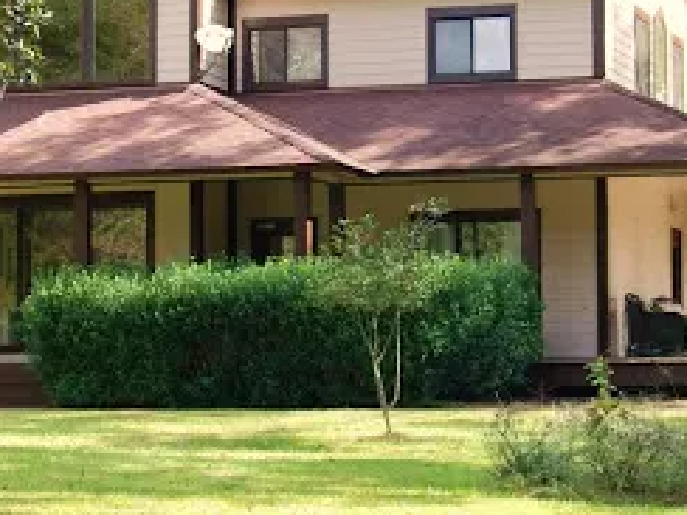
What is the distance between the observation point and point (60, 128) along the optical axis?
27.0m

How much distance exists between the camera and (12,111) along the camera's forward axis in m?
28.3

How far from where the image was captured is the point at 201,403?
24373mm

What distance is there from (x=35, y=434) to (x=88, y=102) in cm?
967

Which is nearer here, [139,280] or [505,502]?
[505,502]

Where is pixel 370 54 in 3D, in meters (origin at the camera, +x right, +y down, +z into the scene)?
(0.39, -2.93, 29.14)

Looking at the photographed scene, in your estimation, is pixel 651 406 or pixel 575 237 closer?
pixel 651 406

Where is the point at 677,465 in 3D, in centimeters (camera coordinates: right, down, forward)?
(227, 142, 1374)

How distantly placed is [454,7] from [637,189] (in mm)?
3929

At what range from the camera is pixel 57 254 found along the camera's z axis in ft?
93.0

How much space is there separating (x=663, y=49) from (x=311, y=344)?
1080 cm

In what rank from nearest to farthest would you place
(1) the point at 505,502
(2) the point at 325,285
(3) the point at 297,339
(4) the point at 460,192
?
(1) the point at 505,502 → (2) the point at 325,285 → (3) the point at 297,339 → (4) the point at 460,192

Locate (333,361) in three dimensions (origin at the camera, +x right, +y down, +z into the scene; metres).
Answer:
(-0.11, 1.23, 24.00)

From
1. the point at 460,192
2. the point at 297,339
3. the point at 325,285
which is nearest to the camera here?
the point at 325,285

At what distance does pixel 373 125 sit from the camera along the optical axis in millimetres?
27467

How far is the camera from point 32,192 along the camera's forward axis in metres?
28.2

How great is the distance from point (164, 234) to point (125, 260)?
0.70m

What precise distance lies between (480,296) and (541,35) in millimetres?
5843

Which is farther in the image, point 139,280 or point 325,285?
point 139,280

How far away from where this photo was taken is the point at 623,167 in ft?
81.1

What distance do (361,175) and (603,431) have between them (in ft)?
38.8

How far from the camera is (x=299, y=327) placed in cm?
2389

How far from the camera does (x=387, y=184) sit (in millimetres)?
28228
